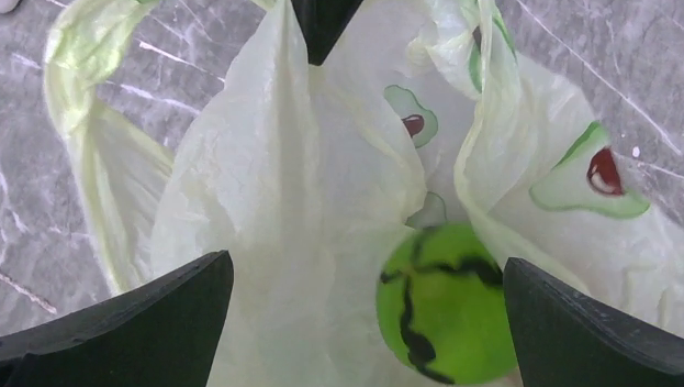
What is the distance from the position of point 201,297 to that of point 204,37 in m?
0.343

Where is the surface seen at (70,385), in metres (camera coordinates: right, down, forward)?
(-0.043, 0.030, 0.078)

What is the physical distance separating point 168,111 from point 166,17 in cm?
8.8

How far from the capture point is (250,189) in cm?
15.6

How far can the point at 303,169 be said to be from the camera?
0.165 meters

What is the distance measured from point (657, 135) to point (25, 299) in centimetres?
50.9

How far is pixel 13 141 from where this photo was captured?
43.0cm

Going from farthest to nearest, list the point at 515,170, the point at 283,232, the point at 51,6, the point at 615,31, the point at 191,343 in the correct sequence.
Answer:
1. the point at 51,6
2. the point at 615,31
3. the point at 515,170
4. the point at 283,232
5. the point at 191,343

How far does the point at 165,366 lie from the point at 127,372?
15 mm

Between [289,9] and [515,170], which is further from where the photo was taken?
[515,170]

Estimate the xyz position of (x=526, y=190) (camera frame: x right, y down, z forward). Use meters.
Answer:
(0.080, -0.001, 0.200)

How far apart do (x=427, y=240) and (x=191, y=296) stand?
0.122 metres

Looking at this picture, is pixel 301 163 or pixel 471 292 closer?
pixel 301 163

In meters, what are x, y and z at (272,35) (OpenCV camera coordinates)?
(-0.020, -0.047, 0.147)

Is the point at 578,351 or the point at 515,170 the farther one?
the point at 515,170

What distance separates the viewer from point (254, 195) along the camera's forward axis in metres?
0.156

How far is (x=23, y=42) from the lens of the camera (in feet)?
1.481

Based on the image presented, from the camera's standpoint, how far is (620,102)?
34.7cm

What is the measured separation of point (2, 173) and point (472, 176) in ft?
1.347

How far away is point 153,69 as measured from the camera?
42.3 cm

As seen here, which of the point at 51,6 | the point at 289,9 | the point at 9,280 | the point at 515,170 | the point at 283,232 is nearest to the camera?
the point at 289,9

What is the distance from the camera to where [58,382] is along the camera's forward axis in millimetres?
75

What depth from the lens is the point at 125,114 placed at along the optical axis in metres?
0.418
